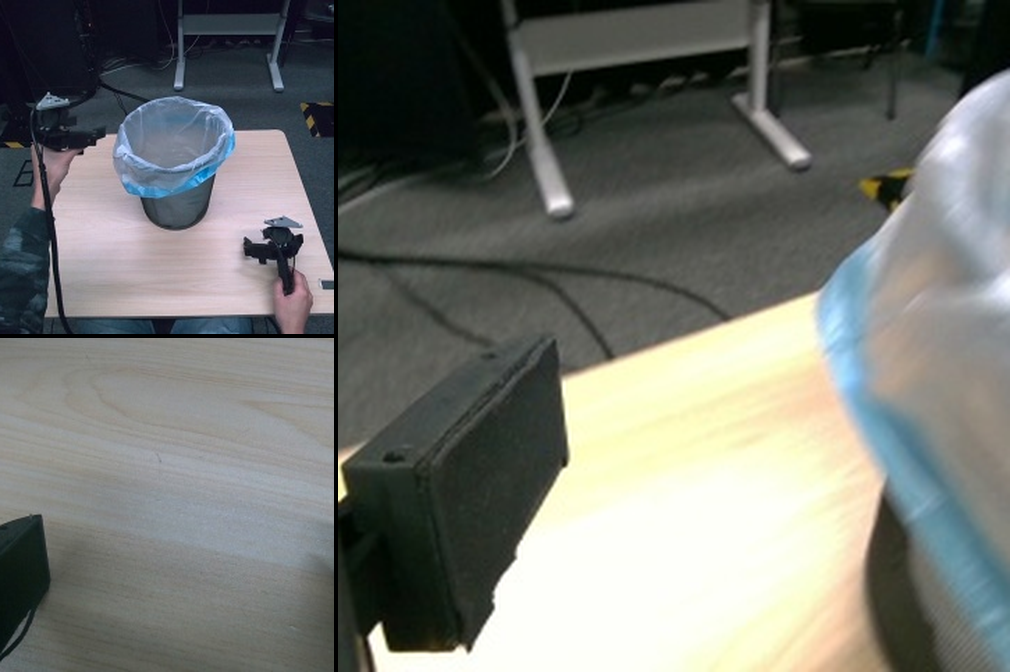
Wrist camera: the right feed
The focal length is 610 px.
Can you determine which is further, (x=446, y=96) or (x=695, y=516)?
(x=446, y=96)

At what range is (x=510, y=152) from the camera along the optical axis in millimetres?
2012

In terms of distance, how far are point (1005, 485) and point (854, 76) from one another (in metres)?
2.580

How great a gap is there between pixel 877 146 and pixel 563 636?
1.985m

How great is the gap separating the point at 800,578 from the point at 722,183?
1629 millimetres

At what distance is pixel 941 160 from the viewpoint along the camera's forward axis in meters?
0.177

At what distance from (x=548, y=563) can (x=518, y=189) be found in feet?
5.463

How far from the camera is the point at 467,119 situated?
1.690 m

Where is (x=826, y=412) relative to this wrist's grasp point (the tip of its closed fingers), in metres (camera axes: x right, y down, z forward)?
(0.089, 0.050, 0.333)

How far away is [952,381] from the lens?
0.165m

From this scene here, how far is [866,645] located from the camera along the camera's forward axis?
1.082 feet

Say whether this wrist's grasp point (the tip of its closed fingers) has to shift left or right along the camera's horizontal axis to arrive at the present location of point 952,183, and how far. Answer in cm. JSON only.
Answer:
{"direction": "right", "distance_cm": 5.6}

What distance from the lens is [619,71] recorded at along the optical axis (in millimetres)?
2243

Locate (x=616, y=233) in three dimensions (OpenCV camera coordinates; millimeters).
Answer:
(-152, -281, 1713)

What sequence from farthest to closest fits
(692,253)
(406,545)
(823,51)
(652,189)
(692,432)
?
(823,51), (652,189), (692,253), (692,432), (406,545)

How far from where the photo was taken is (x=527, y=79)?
1.830 m

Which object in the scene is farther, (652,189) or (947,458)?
(652,189)

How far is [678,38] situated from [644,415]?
1789 millimetres

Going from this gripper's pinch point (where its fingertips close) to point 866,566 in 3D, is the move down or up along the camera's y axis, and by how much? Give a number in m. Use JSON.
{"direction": "down", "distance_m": 0.134}

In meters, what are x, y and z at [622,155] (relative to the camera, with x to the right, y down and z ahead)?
(-0.162, -0.587, 2.016)

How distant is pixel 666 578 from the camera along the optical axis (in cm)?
36.8

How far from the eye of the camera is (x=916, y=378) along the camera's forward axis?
0.609ft

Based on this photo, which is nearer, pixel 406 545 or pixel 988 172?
pixel 406 545

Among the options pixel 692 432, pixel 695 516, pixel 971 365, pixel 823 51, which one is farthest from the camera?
pixel 823 51

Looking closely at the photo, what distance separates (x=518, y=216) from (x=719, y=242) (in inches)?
22.87

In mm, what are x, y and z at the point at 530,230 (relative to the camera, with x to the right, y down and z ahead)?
(-389, -288, 1739)

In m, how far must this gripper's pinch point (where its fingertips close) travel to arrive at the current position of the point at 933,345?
0.075
